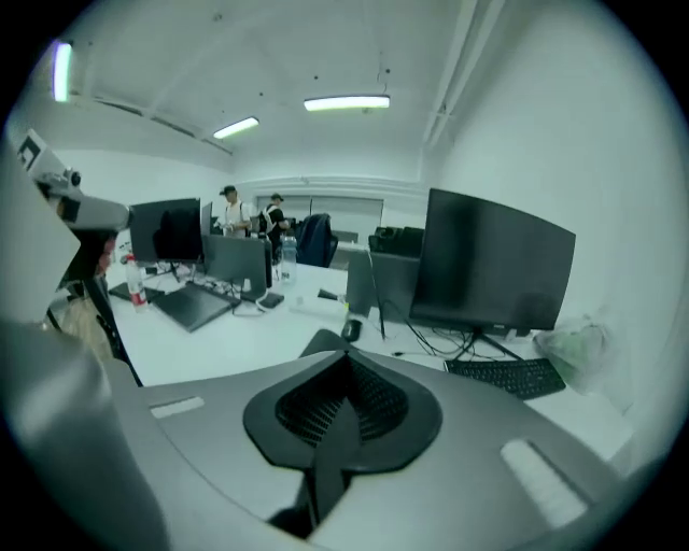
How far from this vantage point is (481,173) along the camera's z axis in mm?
1219

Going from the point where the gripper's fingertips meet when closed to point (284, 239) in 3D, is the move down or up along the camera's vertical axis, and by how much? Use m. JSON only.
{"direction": "up", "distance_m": 0.225}

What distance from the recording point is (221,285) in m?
0.705

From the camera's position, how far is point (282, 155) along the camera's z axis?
10.608 ft

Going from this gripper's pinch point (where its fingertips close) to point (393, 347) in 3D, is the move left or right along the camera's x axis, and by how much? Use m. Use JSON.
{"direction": "right", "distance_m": 0.152}

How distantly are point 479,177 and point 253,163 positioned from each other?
481.8cm

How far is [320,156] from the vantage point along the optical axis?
119.91 inches

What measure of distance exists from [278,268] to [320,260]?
0.474 metres

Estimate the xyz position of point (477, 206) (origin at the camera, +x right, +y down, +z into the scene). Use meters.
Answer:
(0.336, -0.169, 0.332)

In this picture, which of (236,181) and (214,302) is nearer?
(214,302)

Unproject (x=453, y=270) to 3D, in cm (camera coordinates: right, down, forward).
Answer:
(28.2, -0.3, 38.0)

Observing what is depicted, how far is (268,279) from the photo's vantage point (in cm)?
71.9

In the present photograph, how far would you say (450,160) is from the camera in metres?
2.026

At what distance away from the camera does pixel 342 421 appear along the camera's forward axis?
0.240 metres

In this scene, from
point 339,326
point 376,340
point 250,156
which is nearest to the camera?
point 376,340

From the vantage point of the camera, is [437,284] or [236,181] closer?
[437,284]

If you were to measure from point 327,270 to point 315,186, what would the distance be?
9.779 feet

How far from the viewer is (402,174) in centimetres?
273.3

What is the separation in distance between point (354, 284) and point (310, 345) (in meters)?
0.257

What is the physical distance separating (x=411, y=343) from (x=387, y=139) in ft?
11.802

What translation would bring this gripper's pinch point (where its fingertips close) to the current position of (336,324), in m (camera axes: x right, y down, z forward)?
(-0.028, 0.133, 0.450)

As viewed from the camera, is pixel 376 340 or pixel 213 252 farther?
pixel 213 252

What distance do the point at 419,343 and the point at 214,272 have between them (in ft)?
3.470

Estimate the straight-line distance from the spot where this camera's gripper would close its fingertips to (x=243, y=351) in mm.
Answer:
418

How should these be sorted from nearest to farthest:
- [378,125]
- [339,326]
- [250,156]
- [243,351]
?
[243,351], [339,326], [378,125], [250,156]

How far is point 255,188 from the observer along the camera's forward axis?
3712 mm

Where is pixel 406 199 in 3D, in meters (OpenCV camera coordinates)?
(1.247, -1.507, 3.093)
